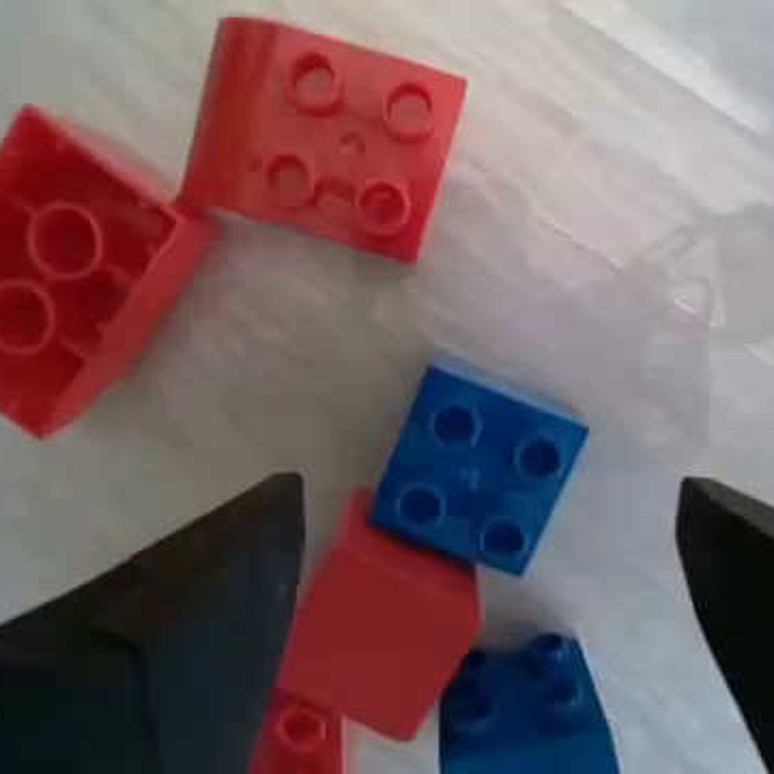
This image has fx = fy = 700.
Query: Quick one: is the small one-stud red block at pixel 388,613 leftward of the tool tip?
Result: yes
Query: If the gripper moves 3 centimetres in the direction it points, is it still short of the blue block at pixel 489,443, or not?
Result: no
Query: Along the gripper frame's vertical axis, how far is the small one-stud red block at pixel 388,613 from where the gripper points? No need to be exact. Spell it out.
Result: down three centimetres
